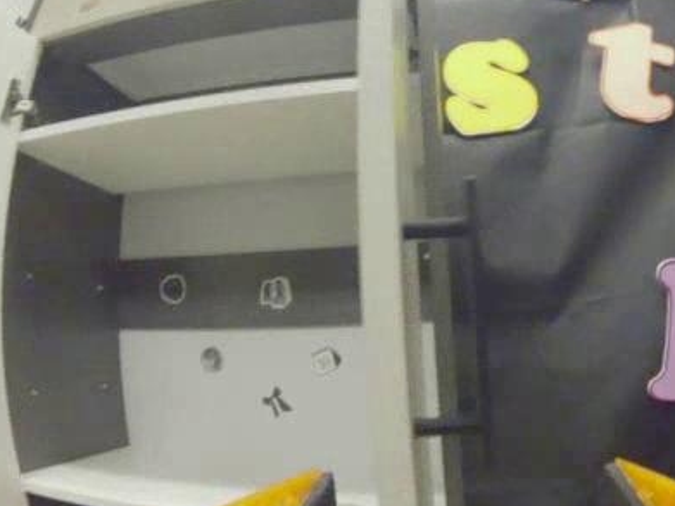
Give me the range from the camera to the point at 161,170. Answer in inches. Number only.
28.4
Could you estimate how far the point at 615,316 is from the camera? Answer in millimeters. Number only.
890
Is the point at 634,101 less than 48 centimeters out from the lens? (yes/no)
no
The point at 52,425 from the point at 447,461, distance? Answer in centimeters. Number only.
52.8
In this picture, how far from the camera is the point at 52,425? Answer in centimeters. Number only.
64.3
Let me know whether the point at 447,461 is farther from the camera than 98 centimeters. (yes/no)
no
